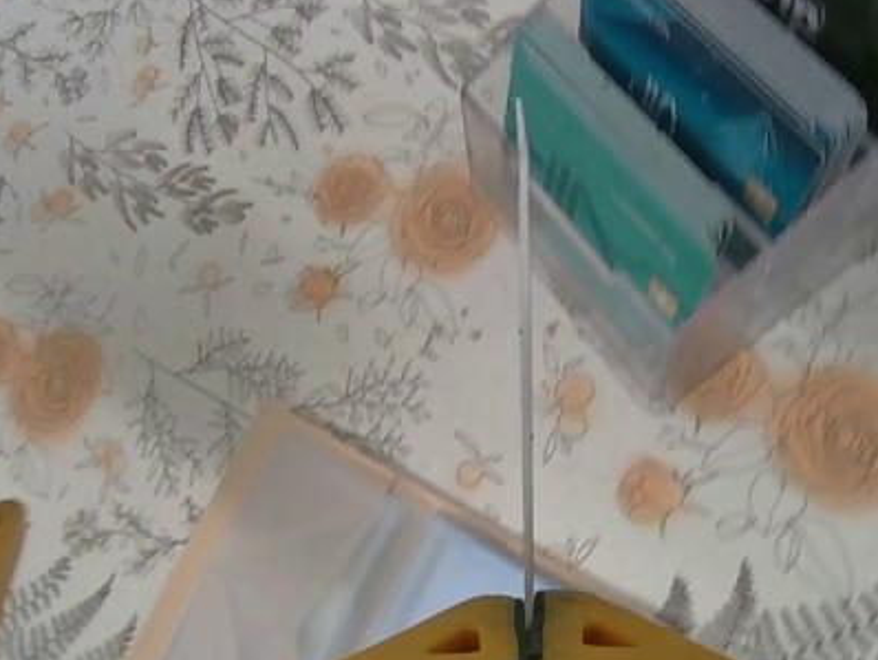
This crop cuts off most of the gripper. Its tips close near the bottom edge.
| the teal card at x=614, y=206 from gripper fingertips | 154 millimetres |
